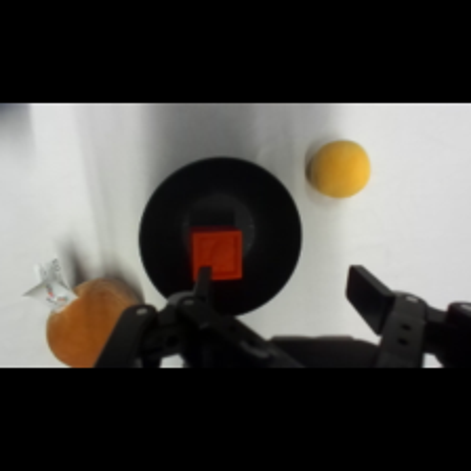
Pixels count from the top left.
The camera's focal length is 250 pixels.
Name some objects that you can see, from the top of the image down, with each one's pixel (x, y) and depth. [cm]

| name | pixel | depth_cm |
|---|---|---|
| yellow ball | [341, 169] | 27.9 |
| black bowl | [242, 194] | 30.4 |
| red square block | [219, 249] | 27.0 |

